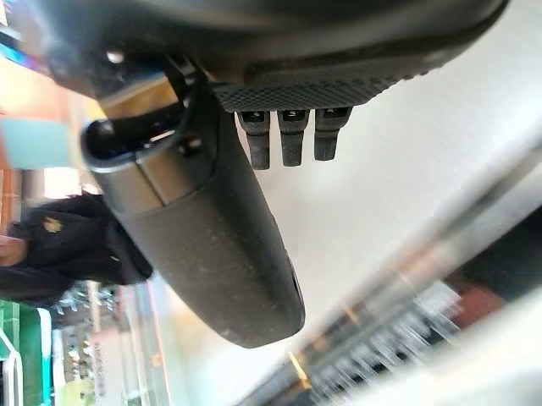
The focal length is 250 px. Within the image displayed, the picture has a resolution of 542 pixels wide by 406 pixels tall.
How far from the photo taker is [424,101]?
16.0 centimetres

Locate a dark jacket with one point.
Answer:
[59, 246]

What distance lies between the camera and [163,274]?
0.07m

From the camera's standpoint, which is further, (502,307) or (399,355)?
(399,355)

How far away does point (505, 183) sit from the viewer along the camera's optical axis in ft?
0.36

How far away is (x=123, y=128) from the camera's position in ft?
0.17

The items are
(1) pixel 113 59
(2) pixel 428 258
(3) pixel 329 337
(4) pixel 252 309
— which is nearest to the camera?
(1) pixel 113 59

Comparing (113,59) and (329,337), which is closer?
(113,59)

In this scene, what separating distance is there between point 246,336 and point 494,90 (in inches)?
6.43

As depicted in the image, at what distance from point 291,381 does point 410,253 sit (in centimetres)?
15.0

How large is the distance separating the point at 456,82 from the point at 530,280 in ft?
0.37

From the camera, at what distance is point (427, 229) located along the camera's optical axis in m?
0.14

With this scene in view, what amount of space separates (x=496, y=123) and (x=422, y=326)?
0.338 ft

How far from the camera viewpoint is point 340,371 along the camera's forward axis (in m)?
0.16

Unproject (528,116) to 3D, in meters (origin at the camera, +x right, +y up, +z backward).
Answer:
(0.112, 0.041, -0.109)

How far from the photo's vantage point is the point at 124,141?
5.4 centimetres

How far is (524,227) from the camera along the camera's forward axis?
9.6 centimetres

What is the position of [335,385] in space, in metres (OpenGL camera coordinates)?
(0.042, -0.111, -0.163)
